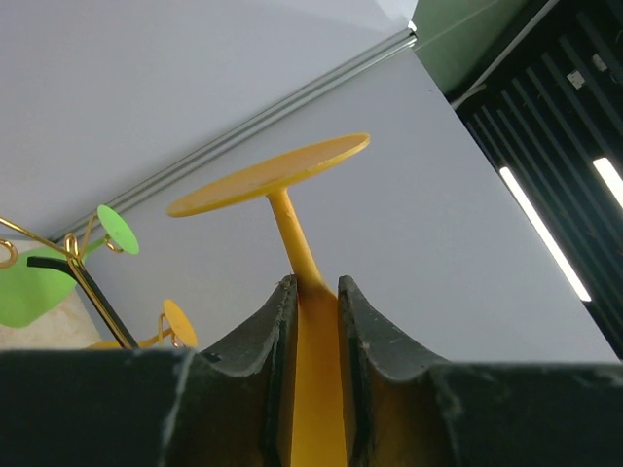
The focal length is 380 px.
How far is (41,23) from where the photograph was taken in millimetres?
398

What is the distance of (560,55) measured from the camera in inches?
70.55

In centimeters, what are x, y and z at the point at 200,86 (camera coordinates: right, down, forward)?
(-20.2, -25.6, 65.5)

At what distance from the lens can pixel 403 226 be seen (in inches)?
33.31

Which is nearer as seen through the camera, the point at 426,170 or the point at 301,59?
the point at 301,59

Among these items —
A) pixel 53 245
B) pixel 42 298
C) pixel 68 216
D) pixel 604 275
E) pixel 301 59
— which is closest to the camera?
pixel 53 245

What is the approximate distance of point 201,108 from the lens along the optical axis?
28.57 inches

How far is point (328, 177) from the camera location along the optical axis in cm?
86.8

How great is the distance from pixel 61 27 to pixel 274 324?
489mm

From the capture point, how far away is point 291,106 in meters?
0.874

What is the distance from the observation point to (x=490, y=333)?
816mm

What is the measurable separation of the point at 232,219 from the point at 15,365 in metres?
0.860

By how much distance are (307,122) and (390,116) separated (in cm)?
19.3

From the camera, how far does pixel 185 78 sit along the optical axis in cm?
61.3

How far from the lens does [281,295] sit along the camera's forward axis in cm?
11.8

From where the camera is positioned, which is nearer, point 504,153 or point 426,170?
point 426,170

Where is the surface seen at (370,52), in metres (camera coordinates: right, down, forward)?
(0.124, -0.419, 0.870)

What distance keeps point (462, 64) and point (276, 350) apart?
2160 millimetres

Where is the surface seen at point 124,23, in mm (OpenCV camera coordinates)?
(-232, -254, 453)

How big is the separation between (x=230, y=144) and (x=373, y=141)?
0.328 metres

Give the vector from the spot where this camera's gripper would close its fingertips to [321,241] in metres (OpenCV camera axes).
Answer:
(0.011, -0.002, 0.708)

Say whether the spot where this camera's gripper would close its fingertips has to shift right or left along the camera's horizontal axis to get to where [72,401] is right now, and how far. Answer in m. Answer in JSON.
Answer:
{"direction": "left", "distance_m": 0.022}

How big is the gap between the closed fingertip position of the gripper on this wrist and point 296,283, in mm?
18

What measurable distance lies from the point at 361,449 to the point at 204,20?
0.584 meters

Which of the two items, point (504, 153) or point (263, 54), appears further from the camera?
point (504, 153)

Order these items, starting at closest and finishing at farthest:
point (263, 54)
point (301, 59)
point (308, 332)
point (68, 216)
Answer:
point (308, 332) < point (263, 54) < point (301, 59) < point (68, 216)

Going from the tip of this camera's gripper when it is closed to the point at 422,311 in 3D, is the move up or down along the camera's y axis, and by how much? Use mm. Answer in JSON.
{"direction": "down", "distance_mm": 151}
